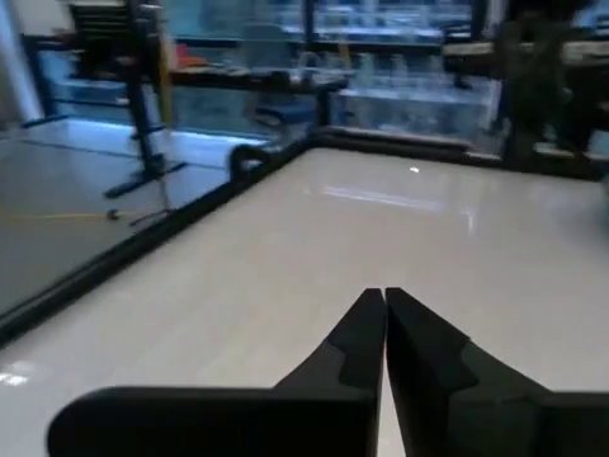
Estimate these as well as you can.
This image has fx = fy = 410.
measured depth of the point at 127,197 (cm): 269.8
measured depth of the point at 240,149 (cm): 66.5
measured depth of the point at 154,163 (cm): 288.7
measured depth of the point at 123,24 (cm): 212.4
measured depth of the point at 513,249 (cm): 42.8
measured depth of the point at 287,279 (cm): 39.7
